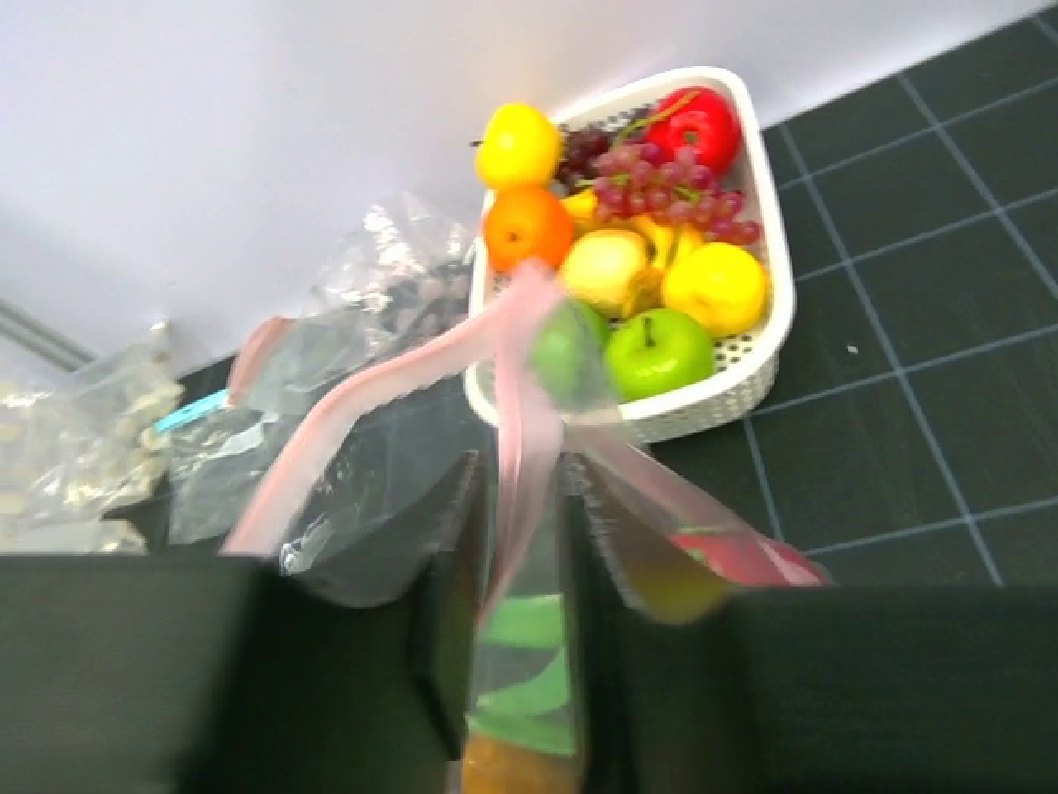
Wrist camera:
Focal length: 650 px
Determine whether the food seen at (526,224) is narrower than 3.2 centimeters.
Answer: no
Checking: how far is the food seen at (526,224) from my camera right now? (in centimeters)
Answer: That's 51.4 centimeters.
